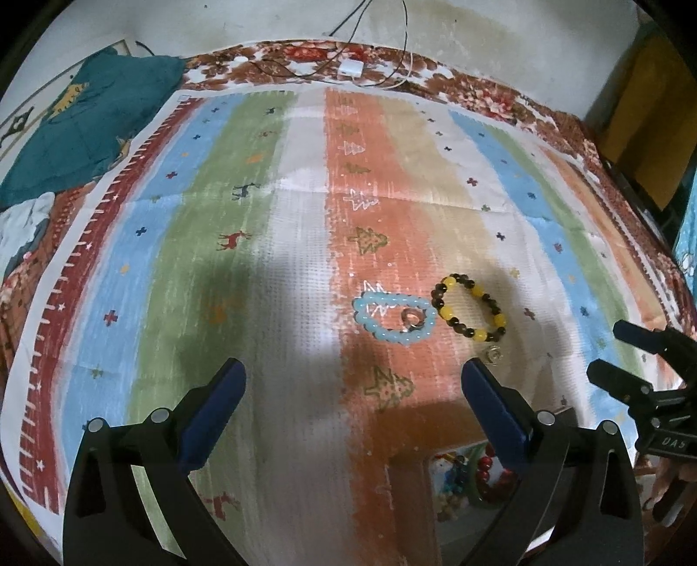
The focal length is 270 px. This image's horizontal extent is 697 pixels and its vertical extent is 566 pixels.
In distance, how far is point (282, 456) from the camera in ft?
0.53

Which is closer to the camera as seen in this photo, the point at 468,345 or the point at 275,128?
the point at 468,345

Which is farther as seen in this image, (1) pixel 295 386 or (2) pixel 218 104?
(2) pixel 218 104

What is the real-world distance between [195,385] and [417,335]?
0.635 ft

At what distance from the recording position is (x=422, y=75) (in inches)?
24.91

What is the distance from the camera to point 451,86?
0.64 metres

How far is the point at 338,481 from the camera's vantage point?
0.518 ft

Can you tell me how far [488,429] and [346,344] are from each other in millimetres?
150

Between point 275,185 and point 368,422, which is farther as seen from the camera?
point 275,185

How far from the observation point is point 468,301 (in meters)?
0.26

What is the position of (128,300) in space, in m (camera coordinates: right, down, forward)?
(-0.225, 0.012, 0.198)

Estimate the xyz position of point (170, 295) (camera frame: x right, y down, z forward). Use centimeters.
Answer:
(-17.2, 0.7, 21.0)

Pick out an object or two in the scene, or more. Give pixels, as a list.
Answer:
- pale blue bead bracelet (392, 317)
- small gold ring (493, 354)
- teal cloth (83, 126)
- metal tin (458, 514)
- yellow-and-dark bead bracelet (471, 307)

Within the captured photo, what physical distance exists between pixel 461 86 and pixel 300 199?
789 millimetres

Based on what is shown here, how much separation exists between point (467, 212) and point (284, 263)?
0.833 feet

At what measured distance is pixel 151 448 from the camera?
4.7 cm

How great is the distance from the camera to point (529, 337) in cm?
24.8

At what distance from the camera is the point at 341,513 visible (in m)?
0.14
